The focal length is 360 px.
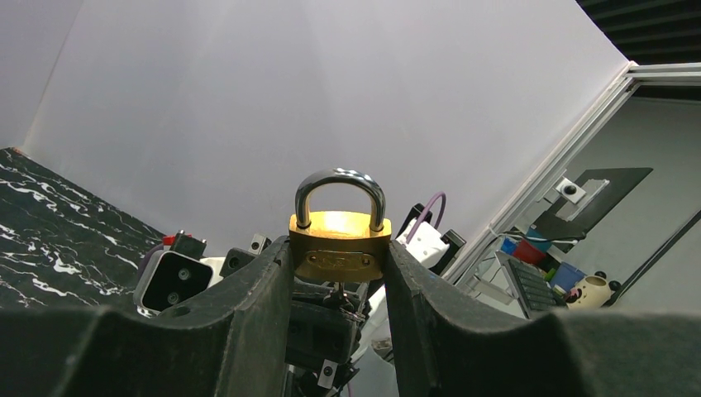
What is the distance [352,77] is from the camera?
2.479 feet

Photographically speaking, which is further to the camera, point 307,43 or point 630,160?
point 630,160

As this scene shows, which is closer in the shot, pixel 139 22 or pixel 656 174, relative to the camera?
pixel 139 22

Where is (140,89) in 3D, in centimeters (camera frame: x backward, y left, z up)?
(-76.5, 43.9, 24.2)

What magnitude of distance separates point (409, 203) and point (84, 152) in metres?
0.76

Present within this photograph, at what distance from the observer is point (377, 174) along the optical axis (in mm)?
841

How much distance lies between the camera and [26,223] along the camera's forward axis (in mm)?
630

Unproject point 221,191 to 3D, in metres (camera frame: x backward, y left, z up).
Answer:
(-0.847, 0.289, 0.025)

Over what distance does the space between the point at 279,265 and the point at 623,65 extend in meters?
1.00

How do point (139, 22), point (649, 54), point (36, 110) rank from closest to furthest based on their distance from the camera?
point (139, 22) < point (36, 110) < point (649, 54)

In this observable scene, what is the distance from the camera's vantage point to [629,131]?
130.49 inches

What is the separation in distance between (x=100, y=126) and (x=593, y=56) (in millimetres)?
1104

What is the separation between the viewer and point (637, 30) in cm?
260.2

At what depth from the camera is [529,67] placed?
0.77 meters

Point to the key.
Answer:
(339, 296)

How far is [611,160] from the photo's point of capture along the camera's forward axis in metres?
3.31

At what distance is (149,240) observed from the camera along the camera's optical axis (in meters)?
0.80

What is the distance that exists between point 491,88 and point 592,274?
2.86 metres

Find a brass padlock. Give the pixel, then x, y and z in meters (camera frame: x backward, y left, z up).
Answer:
[339, 245], at (-0.129, 0.002, -0.016)
